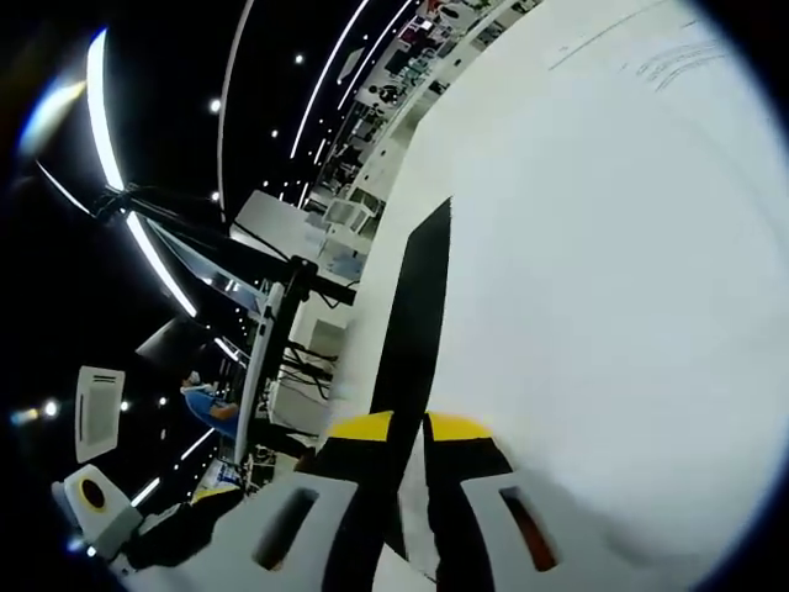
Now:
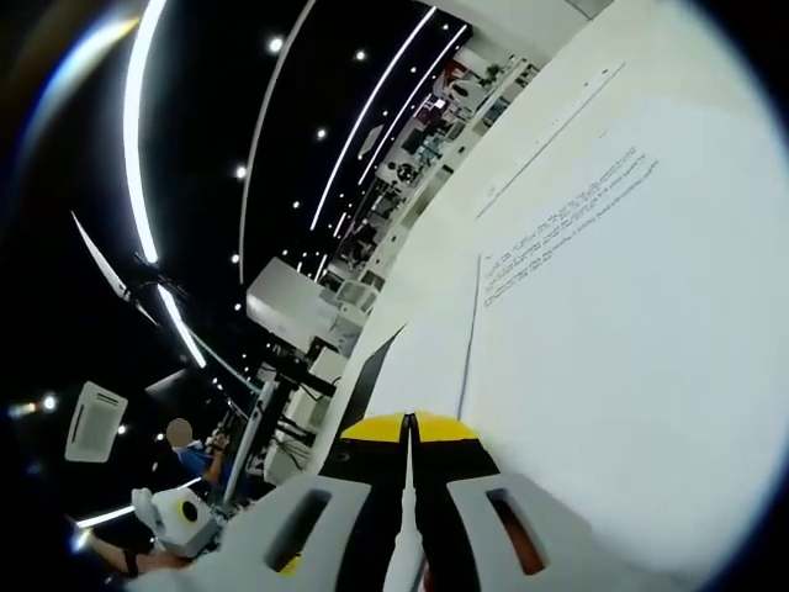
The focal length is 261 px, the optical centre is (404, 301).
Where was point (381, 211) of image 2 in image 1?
[362, 134]
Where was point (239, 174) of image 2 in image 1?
[214, 108]
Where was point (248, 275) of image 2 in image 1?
[230, 211]
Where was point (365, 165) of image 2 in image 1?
[344, 90]
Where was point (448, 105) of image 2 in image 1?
[434, 28]
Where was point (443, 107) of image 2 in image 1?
[429, 29]
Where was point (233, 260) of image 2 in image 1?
[213, 198]
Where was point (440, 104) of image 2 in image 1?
[427, 25]
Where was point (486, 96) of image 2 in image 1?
[478, 18]
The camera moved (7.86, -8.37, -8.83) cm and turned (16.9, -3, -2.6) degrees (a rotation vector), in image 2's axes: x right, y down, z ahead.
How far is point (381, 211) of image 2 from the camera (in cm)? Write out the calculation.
In image 1: (362, 134)
Lens distortion: too large to triangulate
Estimated depth ≈ 526.8 cm
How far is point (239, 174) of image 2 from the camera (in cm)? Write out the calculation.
In image 1: (214, 108)
Lens distortion: too large to triangulate
Estimated depth ≈ 244.4 cm
